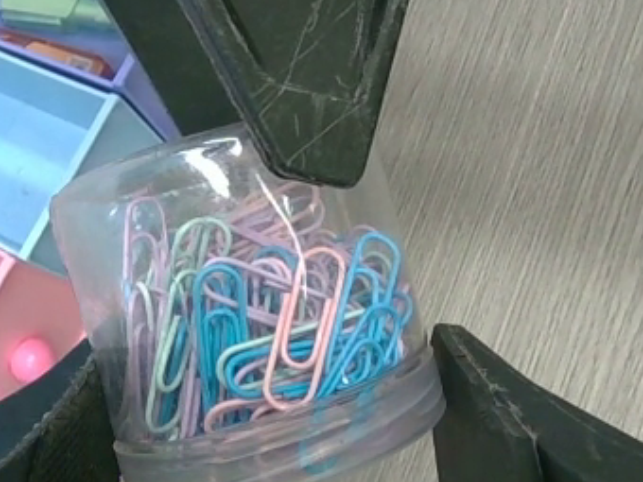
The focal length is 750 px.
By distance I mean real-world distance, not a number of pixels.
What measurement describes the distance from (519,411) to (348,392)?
0.081 feet

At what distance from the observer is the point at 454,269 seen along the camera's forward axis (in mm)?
318

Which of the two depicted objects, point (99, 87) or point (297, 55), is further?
point (99, 87)

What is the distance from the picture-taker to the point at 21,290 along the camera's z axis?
287 millimetres

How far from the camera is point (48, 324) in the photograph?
312mm

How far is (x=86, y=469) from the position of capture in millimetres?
101

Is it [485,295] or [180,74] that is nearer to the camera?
[180,74]

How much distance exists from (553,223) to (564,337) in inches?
1.90

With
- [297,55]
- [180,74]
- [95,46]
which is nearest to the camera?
[297,55]

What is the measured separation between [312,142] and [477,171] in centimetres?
23.7

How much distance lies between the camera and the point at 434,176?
33.2 centimetres

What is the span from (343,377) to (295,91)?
4.2 centimetres

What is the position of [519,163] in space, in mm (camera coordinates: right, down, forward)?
(86, -34, 326)

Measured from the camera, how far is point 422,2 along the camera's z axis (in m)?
0.36

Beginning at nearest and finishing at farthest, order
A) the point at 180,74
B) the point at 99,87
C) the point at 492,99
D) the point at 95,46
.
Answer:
the point at 180,74, the point at 99,87, the point at 492,99, the point at 95,46

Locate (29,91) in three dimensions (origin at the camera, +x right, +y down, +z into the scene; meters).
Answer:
(-0.141, -0.072, 0.356)

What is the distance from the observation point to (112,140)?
0.30 m

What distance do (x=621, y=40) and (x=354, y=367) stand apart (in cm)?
27.8

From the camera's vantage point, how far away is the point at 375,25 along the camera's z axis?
102 millimetres

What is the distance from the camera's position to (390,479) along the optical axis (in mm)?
299

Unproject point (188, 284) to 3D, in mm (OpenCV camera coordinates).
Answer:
(-19, 6, 108)

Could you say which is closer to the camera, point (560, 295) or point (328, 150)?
point (328, 150)

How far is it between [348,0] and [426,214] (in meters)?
0.23
